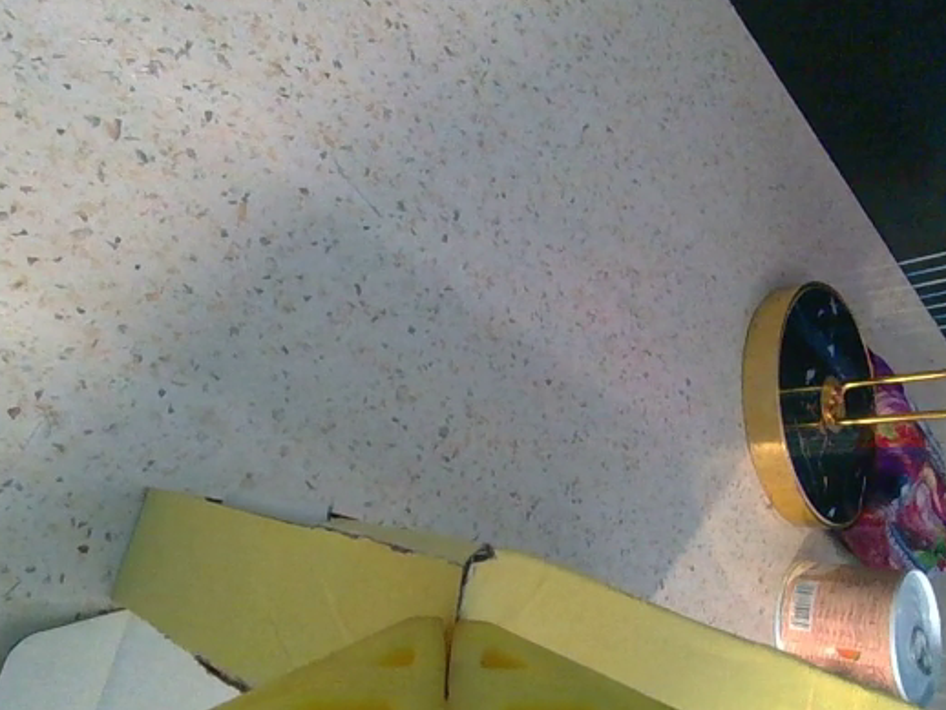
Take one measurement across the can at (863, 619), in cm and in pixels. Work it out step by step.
True size ≈ 9.4 cm
Opposite edges: (785, 594), (941, 645)
Size in the image = sqrt((941 - 785)^2 + (645 - 594)^2) = 164 px
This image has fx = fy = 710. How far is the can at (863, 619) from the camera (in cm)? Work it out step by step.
Distance = focal length * true size / size in the image = 710 * 9.4 / 164 = 40.7 cm
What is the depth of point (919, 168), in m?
0.52
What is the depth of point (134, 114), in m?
0.20
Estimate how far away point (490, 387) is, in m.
0.28
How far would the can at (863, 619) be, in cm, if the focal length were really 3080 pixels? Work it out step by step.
Distance = focal length * true size / size in the image = 3080 * 9.4 / 164 = 176.5 cm
